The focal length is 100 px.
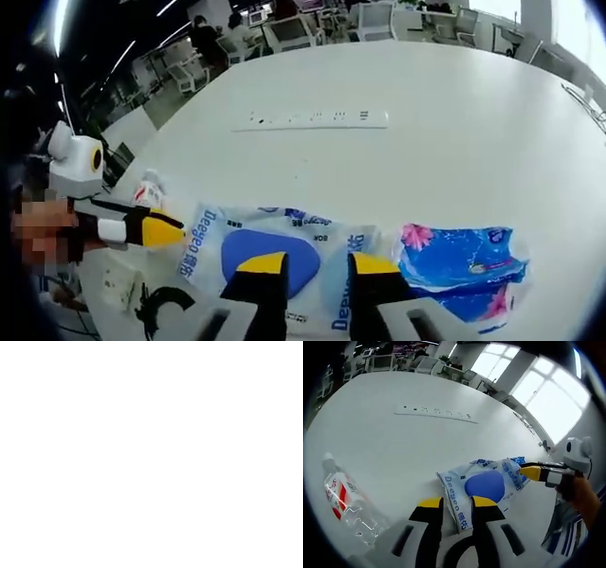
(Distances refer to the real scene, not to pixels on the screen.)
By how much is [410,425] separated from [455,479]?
0.523 ft

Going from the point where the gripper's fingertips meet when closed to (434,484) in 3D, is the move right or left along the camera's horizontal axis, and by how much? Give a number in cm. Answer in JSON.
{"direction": "left", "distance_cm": 3.6}

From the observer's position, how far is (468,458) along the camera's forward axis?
0.756ft

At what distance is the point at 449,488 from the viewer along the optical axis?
14.8 cm

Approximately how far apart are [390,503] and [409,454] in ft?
0.311

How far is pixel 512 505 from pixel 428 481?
214 mm

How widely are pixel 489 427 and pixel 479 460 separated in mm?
216

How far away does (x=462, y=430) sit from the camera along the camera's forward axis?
286mm

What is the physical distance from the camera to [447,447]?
0.222 metres

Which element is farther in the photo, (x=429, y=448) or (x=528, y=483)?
(x=528, y=483)

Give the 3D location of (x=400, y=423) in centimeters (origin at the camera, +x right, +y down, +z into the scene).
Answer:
(-13.4, -6.9, 20.1)

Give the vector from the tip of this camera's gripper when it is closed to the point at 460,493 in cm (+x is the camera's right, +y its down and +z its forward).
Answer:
(0.7, 1.8, 3.5)

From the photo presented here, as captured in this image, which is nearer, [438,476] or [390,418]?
[438,476]

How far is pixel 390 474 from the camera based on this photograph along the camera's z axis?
13.3 cm

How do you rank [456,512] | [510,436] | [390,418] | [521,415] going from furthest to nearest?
[521,415] > [510,436] > [390,418] > [456,512]

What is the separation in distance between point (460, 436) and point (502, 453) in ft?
0.523

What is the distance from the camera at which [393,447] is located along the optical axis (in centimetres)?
16.3

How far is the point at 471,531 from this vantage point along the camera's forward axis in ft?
0.436

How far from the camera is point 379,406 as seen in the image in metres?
0.198

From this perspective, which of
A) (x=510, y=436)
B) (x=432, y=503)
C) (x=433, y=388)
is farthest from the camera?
(x=510, y=436)

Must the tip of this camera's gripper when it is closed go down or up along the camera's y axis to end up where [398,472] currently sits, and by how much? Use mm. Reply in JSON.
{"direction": "up", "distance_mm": 19}

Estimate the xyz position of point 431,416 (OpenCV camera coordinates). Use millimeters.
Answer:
(-73, -108, 267)

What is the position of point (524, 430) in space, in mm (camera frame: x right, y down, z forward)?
(629, -208, 759)

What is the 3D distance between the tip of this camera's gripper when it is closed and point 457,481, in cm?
4.6

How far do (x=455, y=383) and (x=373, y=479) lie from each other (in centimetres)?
83.1

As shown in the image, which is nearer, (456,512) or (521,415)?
(456,512)

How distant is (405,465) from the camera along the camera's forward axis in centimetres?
15.5
